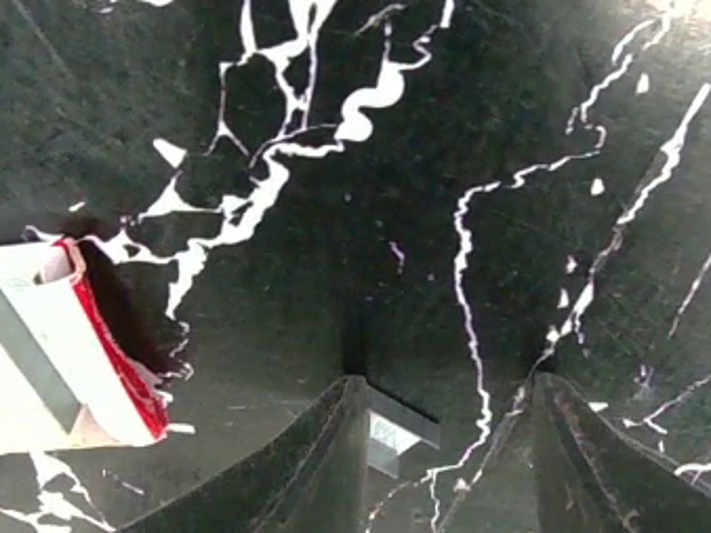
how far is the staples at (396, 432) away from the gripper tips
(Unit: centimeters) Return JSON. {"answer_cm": 1.6}
